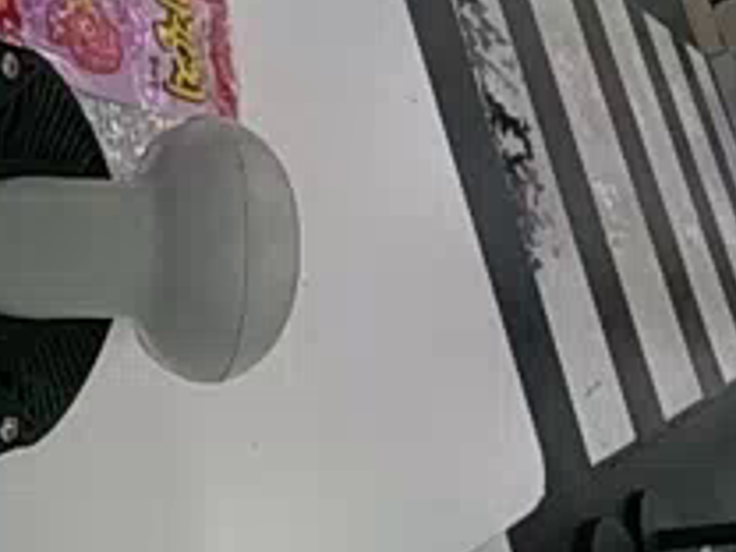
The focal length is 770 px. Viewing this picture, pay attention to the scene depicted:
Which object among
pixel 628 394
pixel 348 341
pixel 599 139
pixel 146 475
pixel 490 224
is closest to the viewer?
pixel 146 475

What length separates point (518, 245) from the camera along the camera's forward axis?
2.431 meters

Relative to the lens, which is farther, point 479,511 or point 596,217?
point 596,217

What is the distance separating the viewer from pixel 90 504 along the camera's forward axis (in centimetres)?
30.8

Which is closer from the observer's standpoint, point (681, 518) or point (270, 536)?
point (270, 536)

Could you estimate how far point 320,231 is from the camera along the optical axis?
0.470m

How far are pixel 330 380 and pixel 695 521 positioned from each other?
9.459 ft

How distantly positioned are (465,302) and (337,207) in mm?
142

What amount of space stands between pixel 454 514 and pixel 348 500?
10.0 cm

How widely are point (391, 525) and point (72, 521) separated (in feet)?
0.643

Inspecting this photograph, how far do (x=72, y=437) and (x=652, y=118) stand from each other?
14.080 ft

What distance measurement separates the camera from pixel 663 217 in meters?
3.720

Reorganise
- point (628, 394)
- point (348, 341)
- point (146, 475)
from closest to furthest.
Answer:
point (146, 475), point (348, 341), point (628, 394)

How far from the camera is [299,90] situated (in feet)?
1.629

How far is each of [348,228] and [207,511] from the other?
0.207 m

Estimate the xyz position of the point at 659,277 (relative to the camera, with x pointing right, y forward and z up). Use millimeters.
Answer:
(1277, 3413, -5)

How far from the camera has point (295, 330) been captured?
429mm

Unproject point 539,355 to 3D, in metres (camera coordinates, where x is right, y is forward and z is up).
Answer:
(0.508, 2.321, -0.235)

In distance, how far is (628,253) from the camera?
3183 millimetres

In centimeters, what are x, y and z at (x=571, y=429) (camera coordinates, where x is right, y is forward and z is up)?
(60.7, 234.4, -46.0)

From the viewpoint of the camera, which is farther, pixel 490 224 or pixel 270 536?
pixel 490 224

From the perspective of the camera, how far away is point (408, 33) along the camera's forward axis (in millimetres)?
635

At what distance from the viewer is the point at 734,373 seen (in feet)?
12.730
